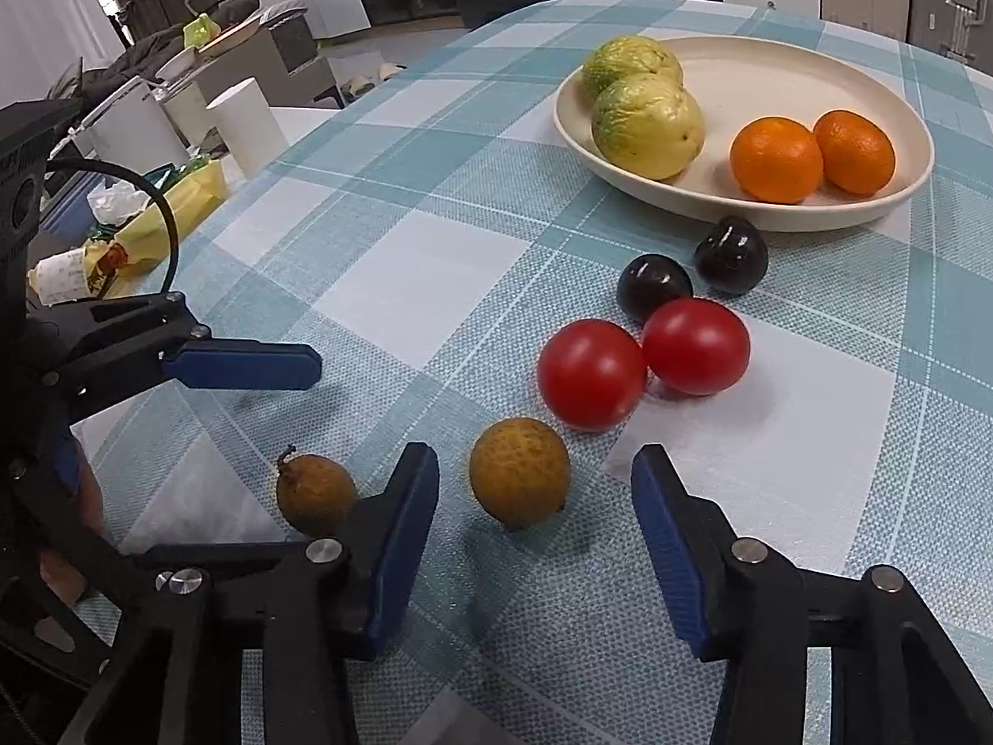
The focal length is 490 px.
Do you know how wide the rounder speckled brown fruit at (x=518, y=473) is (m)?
0.027 metres
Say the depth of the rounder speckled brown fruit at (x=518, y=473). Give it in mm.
114 millimetres
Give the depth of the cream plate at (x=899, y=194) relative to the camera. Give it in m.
0.140 metres
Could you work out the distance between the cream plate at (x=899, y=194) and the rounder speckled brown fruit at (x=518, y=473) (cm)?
16.9 centimetres
